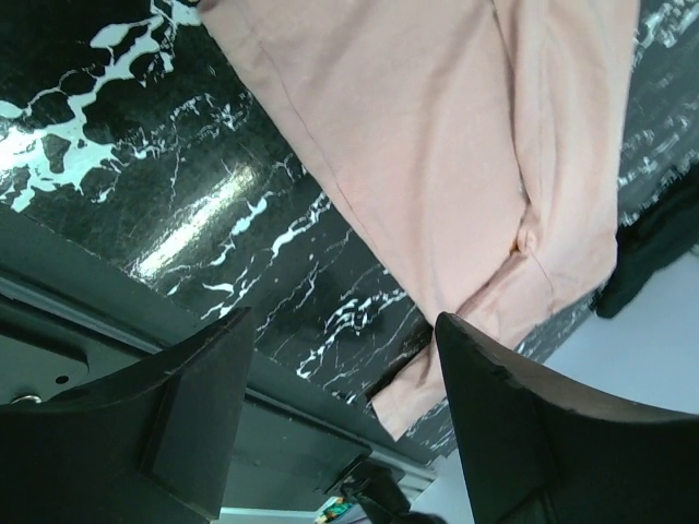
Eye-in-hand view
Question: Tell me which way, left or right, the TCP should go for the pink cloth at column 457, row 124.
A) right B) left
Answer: A

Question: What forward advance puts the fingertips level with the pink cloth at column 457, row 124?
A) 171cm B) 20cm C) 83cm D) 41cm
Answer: B

